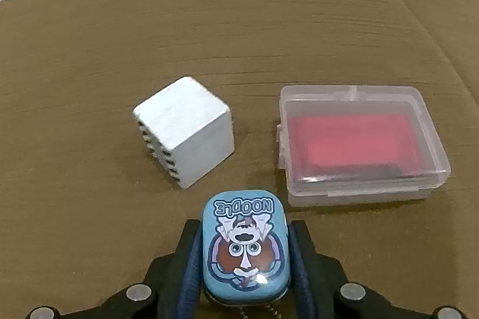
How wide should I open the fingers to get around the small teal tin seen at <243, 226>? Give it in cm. Approx. 2.8cm
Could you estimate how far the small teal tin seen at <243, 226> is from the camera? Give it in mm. Approx. 110mm
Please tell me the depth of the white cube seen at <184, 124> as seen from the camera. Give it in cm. Approx. 13.7cm
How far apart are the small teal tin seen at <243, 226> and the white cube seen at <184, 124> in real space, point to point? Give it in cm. Approx. 5.1cm
